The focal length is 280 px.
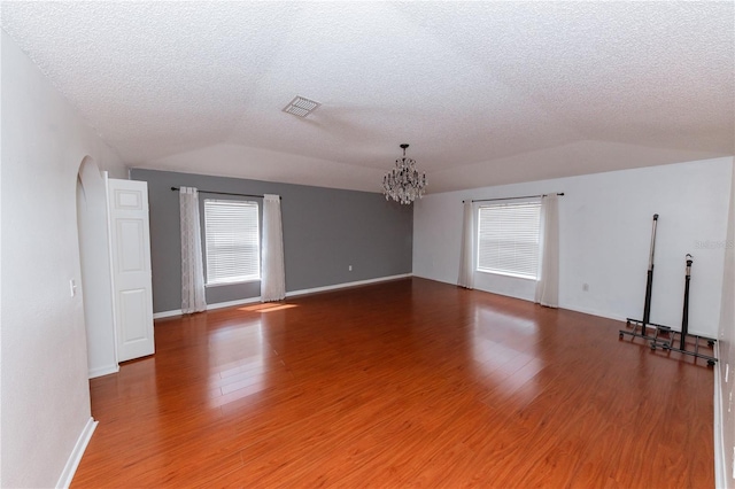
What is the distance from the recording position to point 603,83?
75.9 inches

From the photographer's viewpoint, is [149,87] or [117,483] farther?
[149,87]

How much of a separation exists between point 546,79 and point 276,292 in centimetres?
521

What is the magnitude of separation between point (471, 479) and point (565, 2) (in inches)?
98.1

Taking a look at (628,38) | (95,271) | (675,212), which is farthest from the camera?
(675,212)

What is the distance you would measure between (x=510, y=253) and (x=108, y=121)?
647 centimetres

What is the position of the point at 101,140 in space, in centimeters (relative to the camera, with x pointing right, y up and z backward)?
(-262, 102, -276)

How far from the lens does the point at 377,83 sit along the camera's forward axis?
2184mm

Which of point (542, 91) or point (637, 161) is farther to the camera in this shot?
point (637, 161)

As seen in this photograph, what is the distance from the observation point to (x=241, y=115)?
2.85m

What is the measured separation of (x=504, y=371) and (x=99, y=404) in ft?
12.0

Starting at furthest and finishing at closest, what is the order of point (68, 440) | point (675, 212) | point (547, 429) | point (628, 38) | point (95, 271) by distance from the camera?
point (675, 212) → point (95, 271) → point (547, 429) → point (68, 440) → point (628, 38)

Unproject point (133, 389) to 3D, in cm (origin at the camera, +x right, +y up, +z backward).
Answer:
(-210, -130, -251)

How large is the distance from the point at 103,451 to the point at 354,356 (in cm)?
210

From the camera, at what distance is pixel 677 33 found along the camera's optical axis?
133 cm

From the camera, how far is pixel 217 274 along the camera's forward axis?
16.9 feet

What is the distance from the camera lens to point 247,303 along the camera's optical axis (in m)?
5.39

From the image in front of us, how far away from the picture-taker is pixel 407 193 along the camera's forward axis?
3607 mm

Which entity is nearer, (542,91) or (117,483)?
(117,483)

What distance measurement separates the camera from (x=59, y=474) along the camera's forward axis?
1539mm

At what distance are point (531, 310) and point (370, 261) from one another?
3768 millimetres

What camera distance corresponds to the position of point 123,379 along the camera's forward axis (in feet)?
8.80

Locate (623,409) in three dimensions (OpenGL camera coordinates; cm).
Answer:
(207, -133, -227)
